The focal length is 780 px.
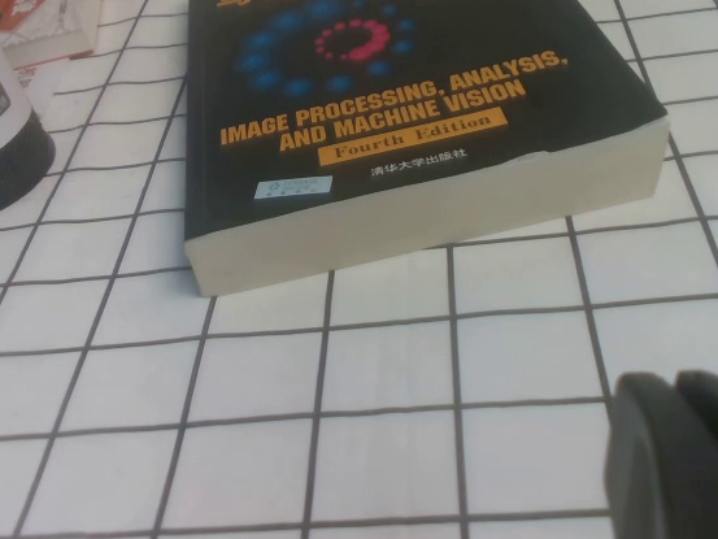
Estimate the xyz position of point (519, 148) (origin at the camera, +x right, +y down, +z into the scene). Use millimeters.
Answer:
(61, -46, 298)

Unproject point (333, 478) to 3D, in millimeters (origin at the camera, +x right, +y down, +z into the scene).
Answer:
(-8, 67, 250)

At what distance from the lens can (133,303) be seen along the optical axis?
0.326 metres

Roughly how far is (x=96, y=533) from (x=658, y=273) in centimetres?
21.2

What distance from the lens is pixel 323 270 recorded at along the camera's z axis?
31.7 centimetres

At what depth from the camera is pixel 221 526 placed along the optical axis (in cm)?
24.5

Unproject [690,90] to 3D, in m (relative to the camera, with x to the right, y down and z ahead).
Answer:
(0.150, -0.082, 0.359)

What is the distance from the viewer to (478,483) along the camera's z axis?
23.7cm

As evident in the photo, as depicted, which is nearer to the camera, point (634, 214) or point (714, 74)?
point (634, 214)

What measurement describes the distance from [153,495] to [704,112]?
0.276 meters

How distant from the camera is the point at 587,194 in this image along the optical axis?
1.010 ft

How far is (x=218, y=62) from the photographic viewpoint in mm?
393

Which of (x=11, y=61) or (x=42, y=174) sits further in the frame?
(x=11, y=61)

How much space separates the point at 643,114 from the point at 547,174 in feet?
0.137

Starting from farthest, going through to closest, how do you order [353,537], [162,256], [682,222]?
[162,256], [682,222], [353,537]

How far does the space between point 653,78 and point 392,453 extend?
0.231 metres

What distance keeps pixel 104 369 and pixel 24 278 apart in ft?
0.255

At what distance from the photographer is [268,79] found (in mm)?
371

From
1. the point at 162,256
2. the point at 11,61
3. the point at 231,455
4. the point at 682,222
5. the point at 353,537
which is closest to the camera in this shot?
the point at 353,537

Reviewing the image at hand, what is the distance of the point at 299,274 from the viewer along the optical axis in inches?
12.49

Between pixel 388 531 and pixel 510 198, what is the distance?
0.137 metres

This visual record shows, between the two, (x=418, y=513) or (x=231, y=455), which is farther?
(x=231, y=455)

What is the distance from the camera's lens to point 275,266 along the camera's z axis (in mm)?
312
